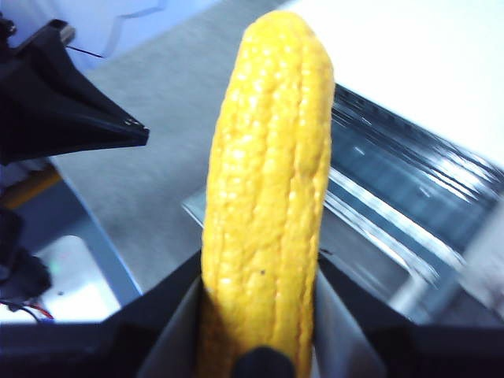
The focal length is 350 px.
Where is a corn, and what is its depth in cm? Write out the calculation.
Position in the image: (268, 157)
Edge pixels: (206, 191), (322, 202)
Size in the image = √((322 - 206)² + (202 - 191)²) = 117 px
Actual size ≈ 3.3 cm
Distance from the camera = focal length · actual size / size in the image = 350 · 3.3 / 117 = 9.9 cm
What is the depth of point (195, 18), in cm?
81.8
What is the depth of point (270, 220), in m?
0.096
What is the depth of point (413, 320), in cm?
38.7
